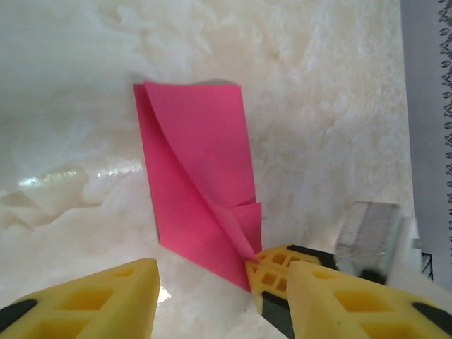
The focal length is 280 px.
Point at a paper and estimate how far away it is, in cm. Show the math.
Pixel: (194, 162)
Edge pixels: (186, 86), (219, 275)
Span in the image = sqrt((219 - 186)^2 + (275 - 86)^2) = 192 px
True span ≈ 14.4 cm
Depth = focal length * true span / span in the image = 280 * 14.4 / 192 = 21.0 cm
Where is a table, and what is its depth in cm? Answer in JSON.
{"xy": [339, 106], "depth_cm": 34.2}
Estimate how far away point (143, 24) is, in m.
0.17
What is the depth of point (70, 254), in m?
0.15
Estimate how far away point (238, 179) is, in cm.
22.7
